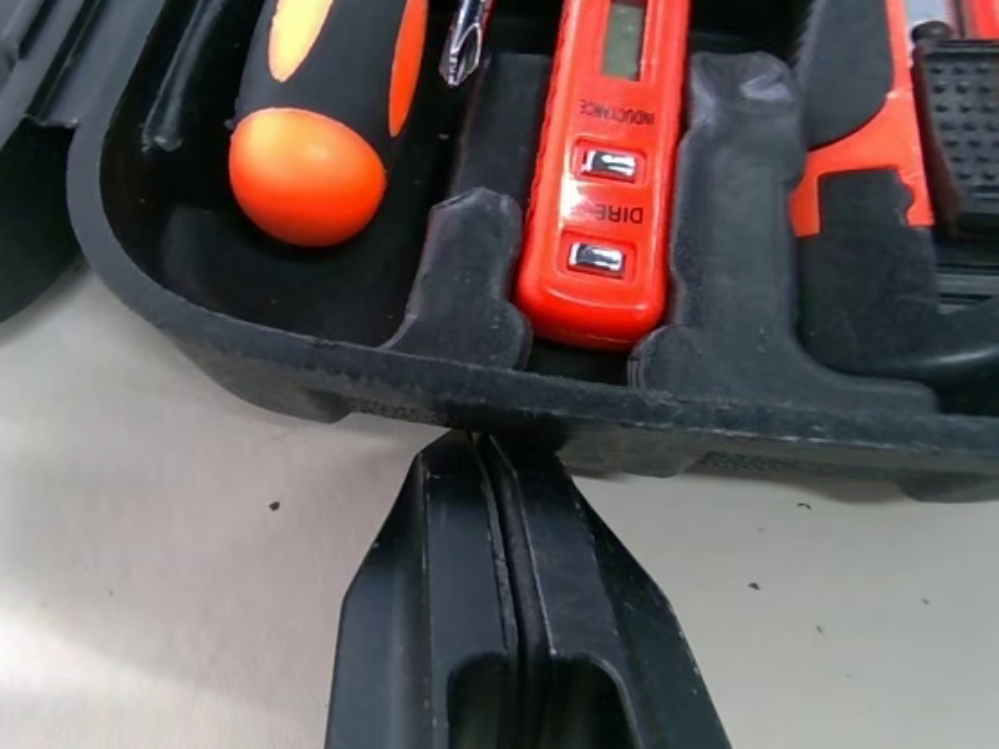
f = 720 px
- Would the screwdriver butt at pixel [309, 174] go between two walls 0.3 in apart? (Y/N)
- N
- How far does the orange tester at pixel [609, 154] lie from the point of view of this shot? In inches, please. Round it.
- 4 in
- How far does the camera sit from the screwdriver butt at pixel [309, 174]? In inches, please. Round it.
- 4 in
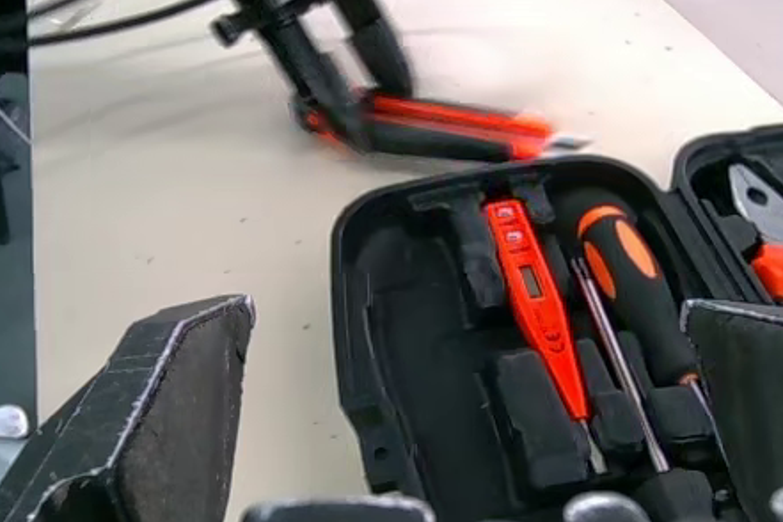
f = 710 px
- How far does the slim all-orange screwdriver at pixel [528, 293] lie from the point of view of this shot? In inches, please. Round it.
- 11 in
